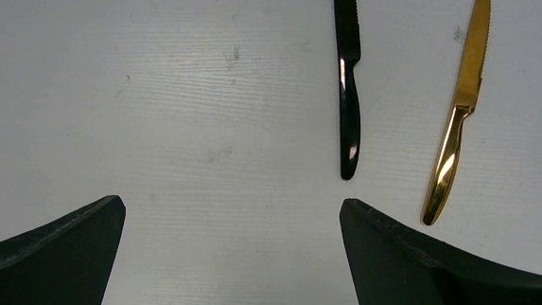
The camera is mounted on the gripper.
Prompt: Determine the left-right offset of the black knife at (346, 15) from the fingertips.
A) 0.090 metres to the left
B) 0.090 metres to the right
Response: B

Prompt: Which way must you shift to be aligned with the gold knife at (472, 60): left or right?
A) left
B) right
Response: B

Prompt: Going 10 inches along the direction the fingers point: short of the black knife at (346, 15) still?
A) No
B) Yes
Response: A

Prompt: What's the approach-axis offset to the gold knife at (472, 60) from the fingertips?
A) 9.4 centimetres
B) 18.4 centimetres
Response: B

